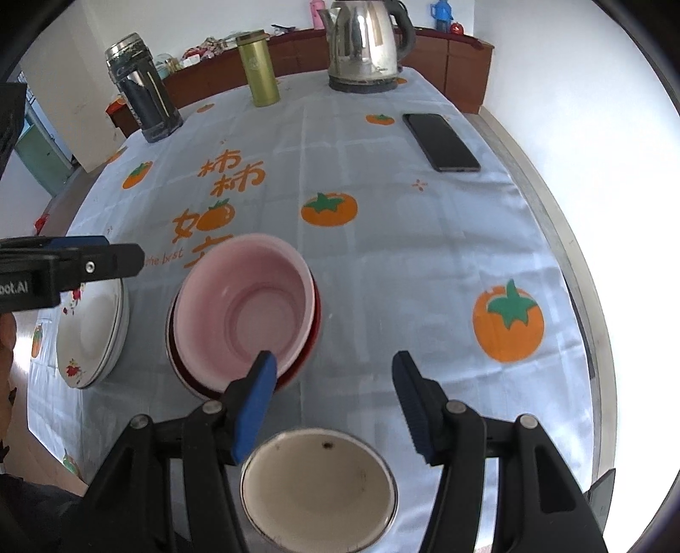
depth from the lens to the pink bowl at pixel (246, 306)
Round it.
23 cm
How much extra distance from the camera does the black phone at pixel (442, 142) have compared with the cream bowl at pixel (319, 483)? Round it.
15 cm
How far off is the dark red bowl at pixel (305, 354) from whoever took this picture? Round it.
16 cm
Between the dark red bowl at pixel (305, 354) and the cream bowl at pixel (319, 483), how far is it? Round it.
12 cm
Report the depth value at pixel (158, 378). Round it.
22 cm
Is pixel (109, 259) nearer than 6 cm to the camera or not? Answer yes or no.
no
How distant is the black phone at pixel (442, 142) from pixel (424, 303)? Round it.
27 cm
